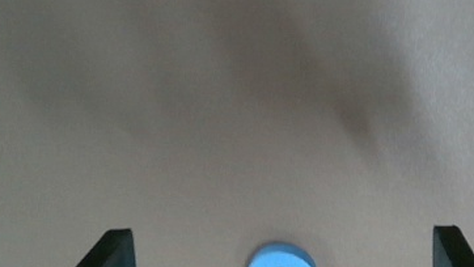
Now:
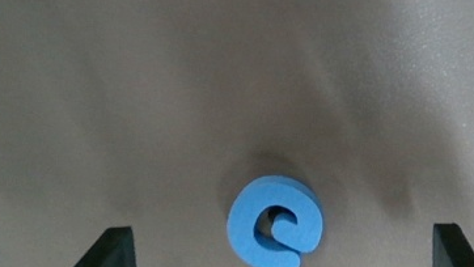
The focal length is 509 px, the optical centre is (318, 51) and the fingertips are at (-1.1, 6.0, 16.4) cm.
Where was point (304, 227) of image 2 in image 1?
out of view
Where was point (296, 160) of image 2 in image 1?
[294, 231]
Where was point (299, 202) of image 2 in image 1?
[298, 265]
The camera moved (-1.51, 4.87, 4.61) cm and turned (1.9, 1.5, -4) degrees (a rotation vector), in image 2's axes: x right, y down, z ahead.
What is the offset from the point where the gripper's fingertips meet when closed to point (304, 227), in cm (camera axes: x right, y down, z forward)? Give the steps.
Match in image 1: out of view, so can't triangulate
Depth by eye ≈ 17.2 cm
Right of the camera = (x - centre x) × depth / focal length = (304 - 318) × 17.2 / 509 = -0.5 cm
Down from the camera = (y - centre y) × depth / focal length = (227 - 51) × 17.2 / 509 = 5.9 cm
From the fingertips = (right, down, depth) - fingertips = (-0.5, 5.9, 17.2) - (-1.1, 6.0, 16.4) = (0.6, -0.1, 0.8) cm
If I closed now, would that point be between the fingertips? maybe
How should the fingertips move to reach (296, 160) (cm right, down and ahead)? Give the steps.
Match in image 1: (294, 231)
Lens distortion: small
With the camera's turn undone = (294, 231) rotated by (-1.9, -1.5, 4) degrees = (267, 248)
Disparity in y = 248 - 160 = 88 px
Pixels from centre = 248 - 51 = 197 px
Depth = (focal length × move down - pixels from centre × move ahead) / disparity = (509 × 4.87 - 197 × 4.61) / 88 = (2478.83 - 908.17) / 88 = 1570.66 / 88 = 17.8 cm
Right of the camera = (x - centre x) × depth / focal length = (296 - 318) × 17.8 / 509 = -0.8 cm
Down from the camera = (y - centre y) × depth / focal length = (160 - 51) × 17.8 / 509 = 3.8 cm
From the fingertips = (right, down, depth) - fingertips = (-0.8, 3.8, 17.8) - (-1.1, 6.0, 16.4) = (0.3, -2.2, 1.4) cm
If I closed now, would that point be between the fingertips? no
